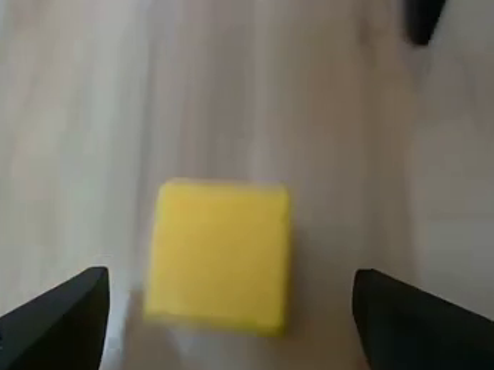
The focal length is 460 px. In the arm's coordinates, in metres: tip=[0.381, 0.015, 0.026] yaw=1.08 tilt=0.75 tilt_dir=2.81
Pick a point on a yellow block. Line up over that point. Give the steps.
Yellow block: pixel (220, 255)
Spot straight below the gripper: (235, 290)
Offset right in the image ≈ -0.001 m
Offset up in the image ≈ 0.005 m
Image right, in the arm's axes = (cos(yaw), sin(yaw)) = (cos(1.08), sin(1.08)) = (0.471, 0.882)
Image up, in the arm's axes = (-sin(yaw), cos(yaw)) = (-0.882, 0.471)
Move = offset right × image right + offset up × image up = -0.001 × (0.471, 0.882) + 0.005 × (-0.882, 0.471) = (-0.005, 0.001) m
New position = tip + move = (0.381, 0.015) + (-0.005, 0.001) = (0.376, 0.016) m
Length of the move = √((-0.005)² + 0.001²) = 0.005 m
Lined up before moving (within 0.02 m)? 0.005 < 0.02, so yes
